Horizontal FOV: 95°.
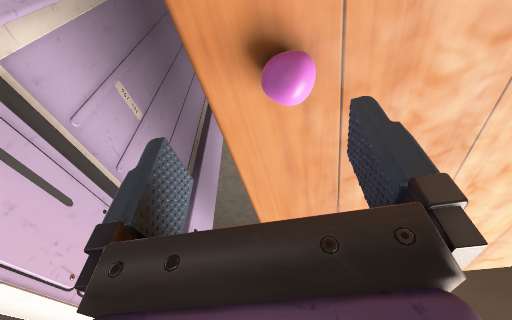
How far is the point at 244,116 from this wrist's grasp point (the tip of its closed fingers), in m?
0.081

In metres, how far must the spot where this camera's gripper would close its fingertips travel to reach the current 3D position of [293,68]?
0.055

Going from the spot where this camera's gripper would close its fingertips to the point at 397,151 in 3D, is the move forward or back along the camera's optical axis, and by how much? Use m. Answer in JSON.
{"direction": "back", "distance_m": 0.049}

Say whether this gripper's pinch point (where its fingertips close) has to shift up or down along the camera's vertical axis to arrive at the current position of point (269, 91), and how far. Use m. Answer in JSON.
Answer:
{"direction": "up", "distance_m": 0.038}

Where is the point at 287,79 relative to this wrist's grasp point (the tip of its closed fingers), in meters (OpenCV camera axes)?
(0.017, -0.042, 0.016)

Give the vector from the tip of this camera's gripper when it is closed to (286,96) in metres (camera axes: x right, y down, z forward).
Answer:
(0.018, -0.033, 0.022)

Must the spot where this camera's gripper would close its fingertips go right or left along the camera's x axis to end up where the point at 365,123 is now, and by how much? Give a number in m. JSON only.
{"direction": "right", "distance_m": 0.043}

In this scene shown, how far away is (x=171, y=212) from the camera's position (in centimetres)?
11.8

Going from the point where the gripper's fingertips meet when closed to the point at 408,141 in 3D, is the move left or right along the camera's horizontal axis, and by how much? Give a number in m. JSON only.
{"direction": "right", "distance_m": 0.052}

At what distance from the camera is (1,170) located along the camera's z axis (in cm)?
18.3

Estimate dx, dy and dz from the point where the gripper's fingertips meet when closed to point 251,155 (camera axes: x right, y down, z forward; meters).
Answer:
(-0.007, 0.003, 0.109)

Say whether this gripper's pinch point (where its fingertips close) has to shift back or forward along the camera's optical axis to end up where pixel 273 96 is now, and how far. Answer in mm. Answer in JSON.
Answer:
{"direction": "forward", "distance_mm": 28}

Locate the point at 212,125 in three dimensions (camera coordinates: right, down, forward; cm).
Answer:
(-13.7, -10.9, 74.4)

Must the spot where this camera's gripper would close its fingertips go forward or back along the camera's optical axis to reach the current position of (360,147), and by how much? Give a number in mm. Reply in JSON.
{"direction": "back", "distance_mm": 23}

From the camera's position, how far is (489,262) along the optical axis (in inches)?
18.14

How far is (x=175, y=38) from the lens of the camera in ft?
2.075

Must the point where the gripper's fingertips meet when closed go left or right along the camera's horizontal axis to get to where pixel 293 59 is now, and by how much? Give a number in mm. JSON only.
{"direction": "right", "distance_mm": 21}

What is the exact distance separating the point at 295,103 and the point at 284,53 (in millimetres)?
33

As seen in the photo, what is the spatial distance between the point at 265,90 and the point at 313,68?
3.4 cm

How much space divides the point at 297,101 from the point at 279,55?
0.105ft
